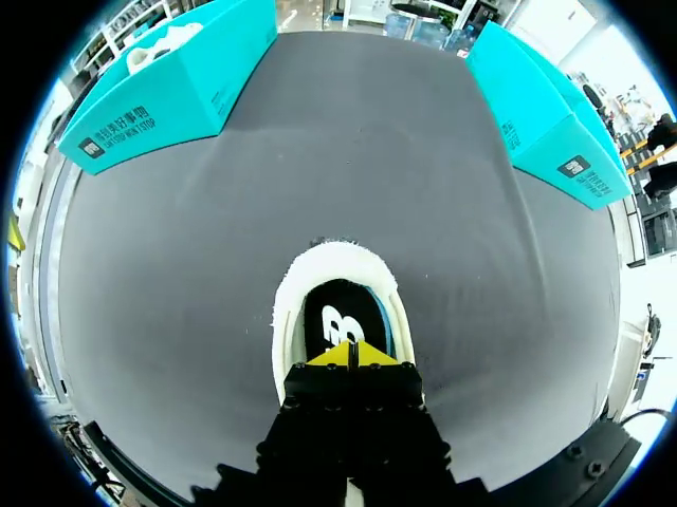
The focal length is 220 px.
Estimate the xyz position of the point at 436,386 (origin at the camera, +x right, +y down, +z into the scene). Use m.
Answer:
(0.083, 0.130, 0.192)

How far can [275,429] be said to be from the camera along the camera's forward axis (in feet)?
0.163

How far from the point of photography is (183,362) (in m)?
0.163

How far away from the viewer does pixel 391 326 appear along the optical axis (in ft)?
0.397

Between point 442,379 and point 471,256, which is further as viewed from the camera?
point 471,256

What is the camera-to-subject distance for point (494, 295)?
21.4 centimetres

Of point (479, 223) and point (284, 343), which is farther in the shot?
point (479, 223)

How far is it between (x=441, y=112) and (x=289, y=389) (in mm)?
341

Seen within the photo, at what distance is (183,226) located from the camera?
184 mm

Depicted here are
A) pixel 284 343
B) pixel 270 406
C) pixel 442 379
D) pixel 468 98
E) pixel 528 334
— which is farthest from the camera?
pixel 468 98

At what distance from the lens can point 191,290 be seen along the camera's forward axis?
176mm

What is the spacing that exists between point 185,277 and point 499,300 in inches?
13.43

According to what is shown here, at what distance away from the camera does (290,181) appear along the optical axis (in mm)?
204

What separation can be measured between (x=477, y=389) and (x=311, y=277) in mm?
229

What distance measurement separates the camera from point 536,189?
250mm

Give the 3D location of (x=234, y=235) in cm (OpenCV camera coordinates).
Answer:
(-11.6, -2.4, 19.0)

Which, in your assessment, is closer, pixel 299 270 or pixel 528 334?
pixel 299 270

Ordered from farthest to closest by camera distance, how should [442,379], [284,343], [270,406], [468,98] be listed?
[468,98], [442,379], [270,406], [284,343]

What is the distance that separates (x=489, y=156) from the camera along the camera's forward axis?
0.243 meters

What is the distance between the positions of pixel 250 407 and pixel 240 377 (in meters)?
0.034

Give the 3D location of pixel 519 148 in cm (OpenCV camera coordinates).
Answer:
(23.2, -15.7, 22.0)

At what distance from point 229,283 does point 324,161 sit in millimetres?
153

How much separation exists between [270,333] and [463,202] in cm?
24.2
